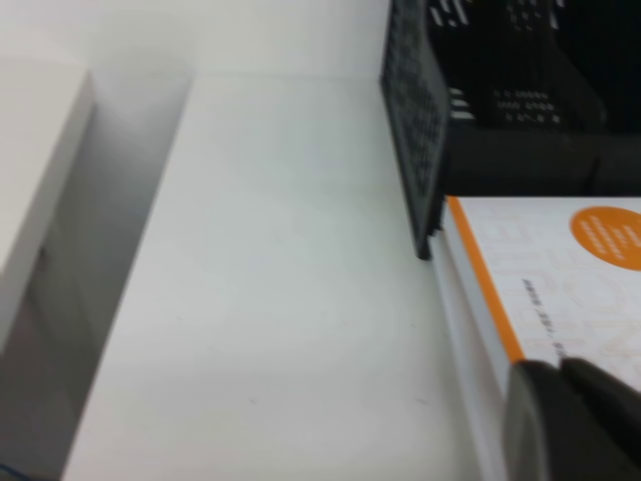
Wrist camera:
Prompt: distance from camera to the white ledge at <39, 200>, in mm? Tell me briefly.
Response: The white ledge at <39, 200> sits about 475 millimetres away.

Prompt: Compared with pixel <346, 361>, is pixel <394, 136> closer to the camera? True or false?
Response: False.

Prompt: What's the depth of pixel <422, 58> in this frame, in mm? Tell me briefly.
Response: Approximately 416 millimetres.

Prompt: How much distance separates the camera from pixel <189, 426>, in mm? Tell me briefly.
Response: About 289 millimetres from the camera.

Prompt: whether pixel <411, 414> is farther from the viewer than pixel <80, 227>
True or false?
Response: False.

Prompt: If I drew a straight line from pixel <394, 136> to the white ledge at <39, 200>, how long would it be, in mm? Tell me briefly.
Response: Around 290 millimetres, point to point.

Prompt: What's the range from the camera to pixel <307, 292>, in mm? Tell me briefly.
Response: Approximately 366 millimetres.

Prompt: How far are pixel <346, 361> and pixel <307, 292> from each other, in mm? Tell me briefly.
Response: roughly 57 millimetres

